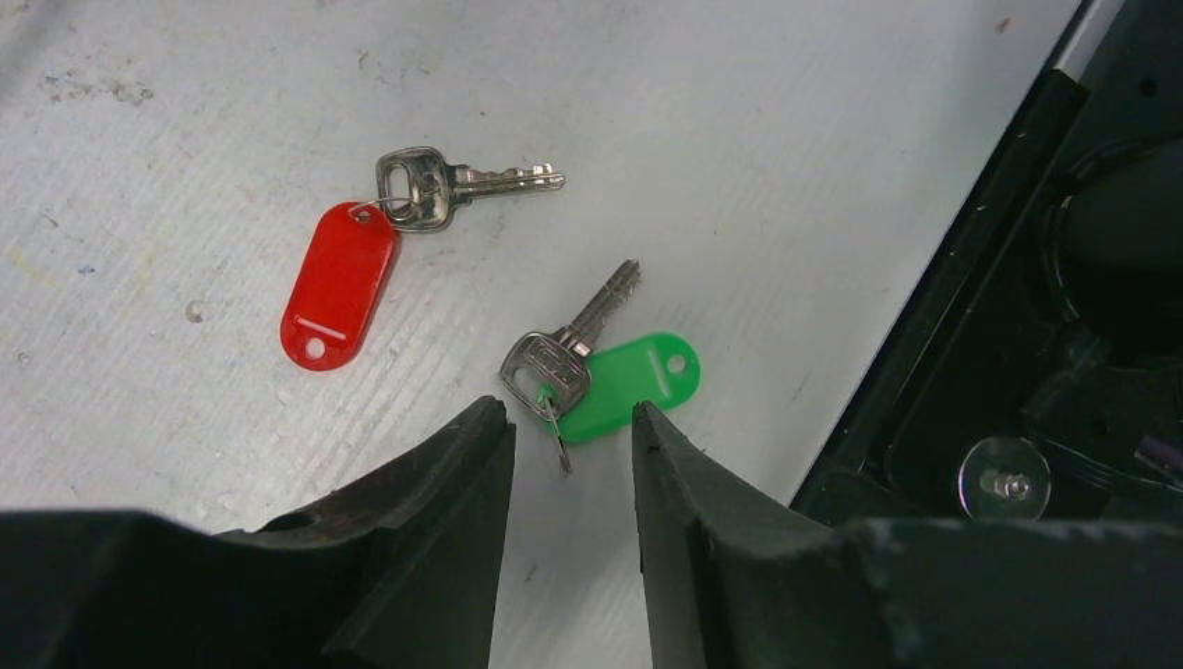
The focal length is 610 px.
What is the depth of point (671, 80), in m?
0.182
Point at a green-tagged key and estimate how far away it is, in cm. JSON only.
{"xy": [646, 370], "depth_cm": 17.4}
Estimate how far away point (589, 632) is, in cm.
17.5
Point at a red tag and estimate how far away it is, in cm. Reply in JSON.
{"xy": [350, 257], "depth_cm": 16.7}
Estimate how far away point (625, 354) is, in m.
0.174
